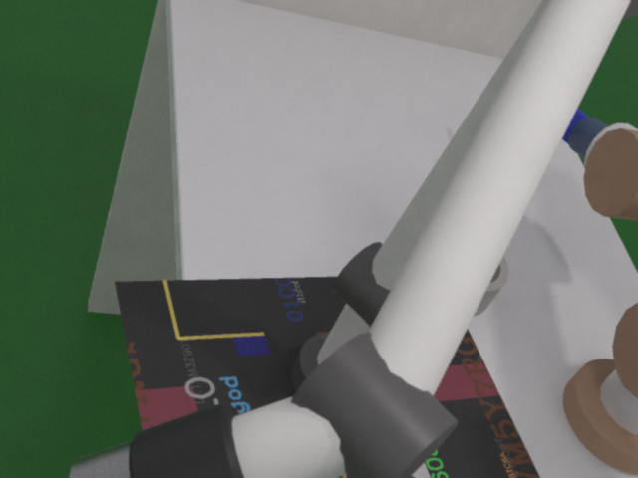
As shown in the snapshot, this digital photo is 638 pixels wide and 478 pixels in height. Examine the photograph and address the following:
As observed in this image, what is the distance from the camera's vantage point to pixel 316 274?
3.138 feet

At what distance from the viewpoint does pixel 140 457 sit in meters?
0.433

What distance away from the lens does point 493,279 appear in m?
1.002

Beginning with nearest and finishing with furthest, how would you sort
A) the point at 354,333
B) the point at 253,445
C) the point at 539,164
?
the point at 253,445, the point at 539,164, the point at 354,333

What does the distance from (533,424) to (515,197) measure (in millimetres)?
498

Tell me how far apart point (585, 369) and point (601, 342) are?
108 mm

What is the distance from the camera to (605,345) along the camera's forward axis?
103.6 centimetres

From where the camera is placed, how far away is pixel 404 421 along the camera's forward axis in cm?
42.0

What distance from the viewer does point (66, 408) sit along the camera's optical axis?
1.621m

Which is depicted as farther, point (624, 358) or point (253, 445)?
point (624, 358)

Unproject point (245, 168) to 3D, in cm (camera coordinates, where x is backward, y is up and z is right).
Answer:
(-103.8, 8.5, -8.9)

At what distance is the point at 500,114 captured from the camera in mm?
501

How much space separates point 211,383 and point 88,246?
1175 millimetres

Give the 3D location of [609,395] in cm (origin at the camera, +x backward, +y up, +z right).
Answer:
(-90.8, -16.6, 30.8)

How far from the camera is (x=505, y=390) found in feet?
3.054

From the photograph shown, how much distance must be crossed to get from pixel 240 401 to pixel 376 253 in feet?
0.650

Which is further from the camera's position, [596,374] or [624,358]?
[596,374]

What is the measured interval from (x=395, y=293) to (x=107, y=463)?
17.5cm

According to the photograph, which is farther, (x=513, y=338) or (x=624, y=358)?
(x=513, y=338)

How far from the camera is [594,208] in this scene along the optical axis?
3.195 feet

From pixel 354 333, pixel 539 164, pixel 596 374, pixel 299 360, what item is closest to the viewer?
pixel 539 164

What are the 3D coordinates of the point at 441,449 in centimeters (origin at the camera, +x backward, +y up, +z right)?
(-84.8, -20.9, 12.1)

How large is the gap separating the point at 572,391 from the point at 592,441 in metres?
0.057
